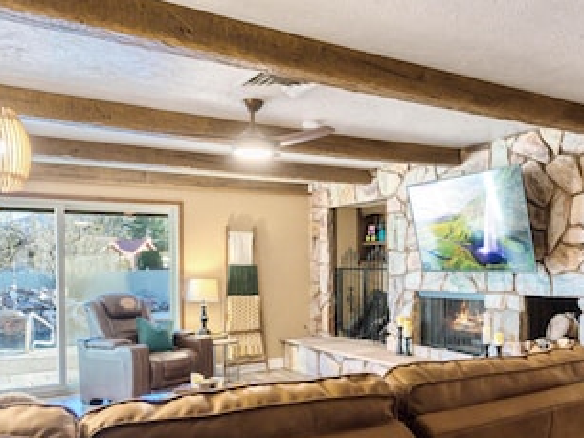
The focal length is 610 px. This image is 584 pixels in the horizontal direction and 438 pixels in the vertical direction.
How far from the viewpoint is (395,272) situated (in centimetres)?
643

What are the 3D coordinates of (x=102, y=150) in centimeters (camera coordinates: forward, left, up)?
(570, 156, 57)

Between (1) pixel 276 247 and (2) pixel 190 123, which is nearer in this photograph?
(2) pixel 190 123

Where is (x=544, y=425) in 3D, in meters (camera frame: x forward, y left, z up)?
(1.91, -0.85, -0.70)

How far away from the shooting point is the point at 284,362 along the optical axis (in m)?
7.95

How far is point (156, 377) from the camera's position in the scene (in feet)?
19.2

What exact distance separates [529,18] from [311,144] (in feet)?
8.61

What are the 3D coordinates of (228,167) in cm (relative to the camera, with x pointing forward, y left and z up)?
(636, 58, 50)

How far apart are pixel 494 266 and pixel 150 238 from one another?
4327 mm

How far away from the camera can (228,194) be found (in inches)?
310

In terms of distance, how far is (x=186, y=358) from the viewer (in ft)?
20.1

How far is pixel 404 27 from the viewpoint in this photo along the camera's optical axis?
2.83 metres

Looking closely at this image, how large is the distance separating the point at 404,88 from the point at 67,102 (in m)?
2.22

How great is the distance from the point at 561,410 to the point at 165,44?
2.13m

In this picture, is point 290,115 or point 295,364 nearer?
point 290,115

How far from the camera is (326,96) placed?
4082mm

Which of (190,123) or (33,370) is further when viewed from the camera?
(33,370)

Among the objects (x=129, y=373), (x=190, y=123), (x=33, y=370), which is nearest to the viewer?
(x=190, y=123)

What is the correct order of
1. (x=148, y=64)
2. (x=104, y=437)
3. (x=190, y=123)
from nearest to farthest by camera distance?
1. (x=104, y=437)
2. (x=148, y=64)
3. (x=190, y=123)

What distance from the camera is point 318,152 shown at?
514 centimetres

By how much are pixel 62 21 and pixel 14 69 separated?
146 centimetres

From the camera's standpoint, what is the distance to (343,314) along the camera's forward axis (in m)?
7.68

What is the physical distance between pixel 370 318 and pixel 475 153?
9.00 feet
